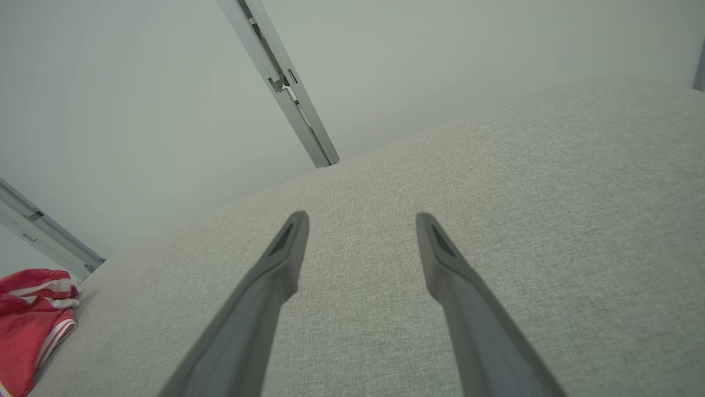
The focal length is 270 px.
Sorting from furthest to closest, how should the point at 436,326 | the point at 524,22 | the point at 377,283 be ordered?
1. the point at 524,22
2. the point at 377,283
3. the point at 436,326

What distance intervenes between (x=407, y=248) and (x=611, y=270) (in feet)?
0.45

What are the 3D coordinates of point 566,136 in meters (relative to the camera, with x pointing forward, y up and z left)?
(0.276, 0.063, -0.221)

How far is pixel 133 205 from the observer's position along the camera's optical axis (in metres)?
0.87

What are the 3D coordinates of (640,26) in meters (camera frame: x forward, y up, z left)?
(0.553, 0.374, -0.628)

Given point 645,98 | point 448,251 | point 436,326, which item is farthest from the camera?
point 645,98

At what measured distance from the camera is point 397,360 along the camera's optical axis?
177mm

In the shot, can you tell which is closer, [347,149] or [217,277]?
[217,277]

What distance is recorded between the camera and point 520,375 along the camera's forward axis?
0.05 metres

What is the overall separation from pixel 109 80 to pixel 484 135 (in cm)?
86.0

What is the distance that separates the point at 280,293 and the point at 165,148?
2.817ft

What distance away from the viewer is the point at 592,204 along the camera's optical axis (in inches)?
8.06

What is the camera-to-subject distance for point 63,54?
0.61 m

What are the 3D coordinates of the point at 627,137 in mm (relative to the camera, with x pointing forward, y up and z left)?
(245, 57, -257)

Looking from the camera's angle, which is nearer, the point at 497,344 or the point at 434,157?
the point at 497,344

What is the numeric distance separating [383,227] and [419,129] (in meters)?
0.50

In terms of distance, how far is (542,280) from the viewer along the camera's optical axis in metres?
0.18

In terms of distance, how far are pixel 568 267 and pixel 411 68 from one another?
56.1 centimetres

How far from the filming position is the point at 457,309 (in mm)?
73

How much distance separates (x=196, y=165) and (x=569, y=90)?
2.802ft

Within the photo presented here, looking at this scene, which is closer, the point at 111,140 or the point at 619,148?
the point at 619,148

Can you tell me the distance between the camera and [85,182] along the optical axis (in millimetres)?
820

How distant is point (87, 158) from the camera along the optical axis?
0.78 metres
